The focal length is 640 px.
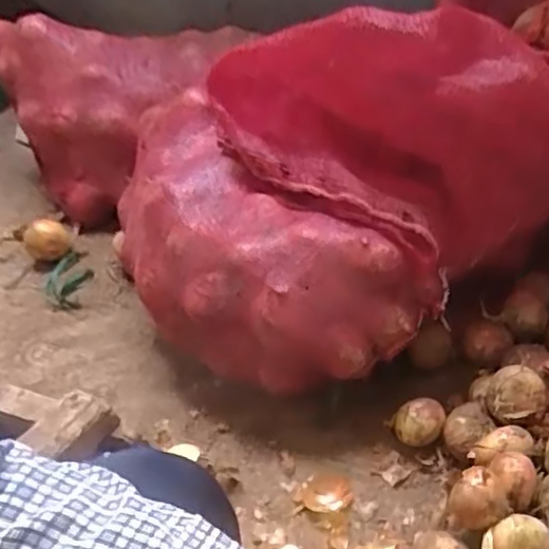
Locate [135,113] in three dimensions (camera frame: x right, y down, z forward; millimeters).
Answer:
(-262, -308, 1528)

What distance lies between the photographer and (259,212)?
110.4 centimetres

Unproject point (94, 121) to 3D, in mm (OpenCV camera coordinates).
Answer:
(-351, -292, 1565)

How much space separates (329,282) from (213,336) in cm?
22.1

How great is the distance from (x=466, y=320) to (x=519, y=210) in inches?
8.27

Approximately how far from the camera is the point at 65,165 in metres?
1.630

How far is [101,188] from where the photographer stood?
160.6 centimetres

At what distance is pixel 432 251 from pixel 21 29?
106.4 centimetres

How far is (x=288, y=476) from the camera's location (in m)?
0.984

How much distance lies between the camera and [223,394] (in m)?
1.150

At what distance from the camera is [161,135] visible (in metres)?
1.301

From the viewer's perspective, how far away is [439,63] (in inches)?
39.50

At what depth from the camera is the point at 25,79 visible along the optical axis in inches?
64.53

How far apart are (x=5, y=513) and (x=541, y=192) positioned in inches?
38.83

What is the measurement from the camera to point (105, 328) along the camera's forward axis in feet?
4.345

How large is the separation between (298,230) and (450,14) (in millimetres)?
370

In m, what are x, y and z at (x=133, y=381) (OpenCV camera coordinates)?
(-0.244, 0.203, 1.221)
